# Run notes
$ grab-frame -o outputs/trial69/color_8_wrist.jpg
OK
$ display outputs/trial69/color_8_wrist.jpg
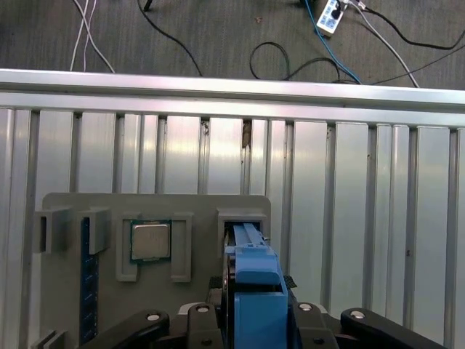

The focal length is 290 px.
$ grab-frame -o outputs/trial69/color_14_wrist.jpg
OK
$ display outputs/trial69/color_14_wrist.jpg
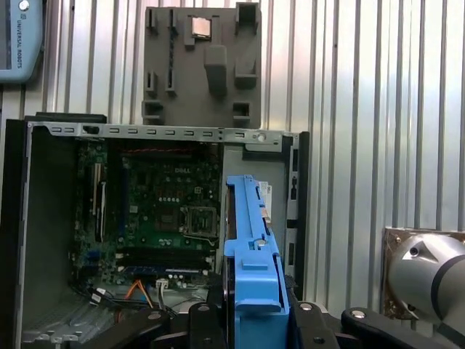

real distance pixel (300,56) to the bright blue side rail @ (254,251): 46.9 cm.
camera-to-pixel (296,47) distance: 52.1 cm.
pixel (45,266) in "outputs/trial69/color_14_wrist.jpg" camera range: 39.5 cm.
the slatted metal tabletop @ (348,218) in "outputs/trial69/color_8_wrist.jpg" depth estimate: 27.3 cm.
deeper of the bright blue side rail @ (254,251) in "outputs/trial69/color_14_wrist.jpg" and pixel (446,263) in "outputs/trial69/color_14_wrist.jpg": Pixel (446,263) in "outputs/trial69/color_14_wrist.jpg".
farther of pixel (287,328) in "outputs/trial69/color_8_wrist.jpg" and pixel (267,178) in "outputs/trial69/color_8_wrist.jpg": Pixel (267,178) in "outputs/trial69/color_8_wrist.jpg".
